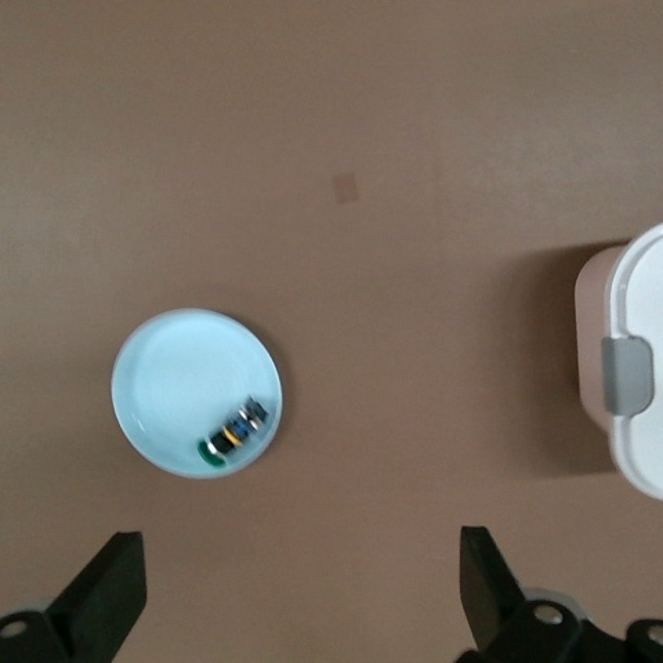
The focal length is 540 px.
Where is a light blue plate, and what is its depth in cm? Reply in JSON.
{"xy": [189, 366], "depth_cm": 59.4}
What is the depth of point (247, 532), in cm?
62.5
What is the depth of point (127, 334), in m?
0.592
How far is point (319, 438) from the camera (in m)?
0.605
